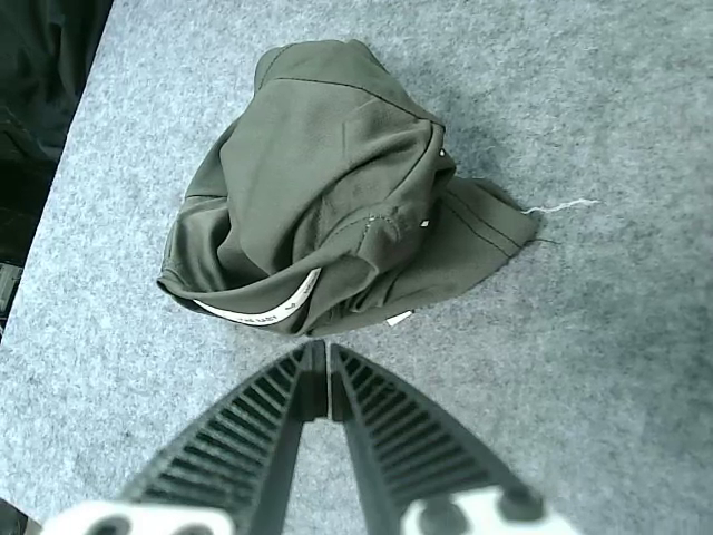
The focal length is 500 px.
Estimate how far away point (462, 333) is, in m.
0.239
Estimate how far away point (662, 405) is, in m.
0.199
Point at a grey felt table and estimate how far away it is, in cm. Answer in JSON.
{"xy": [624, 333], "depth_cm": 21.0}
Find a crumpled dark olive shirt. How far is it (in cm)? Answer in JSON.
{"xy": [323, 200], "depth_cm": 20.2}
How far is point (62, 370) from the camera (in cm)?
35.5
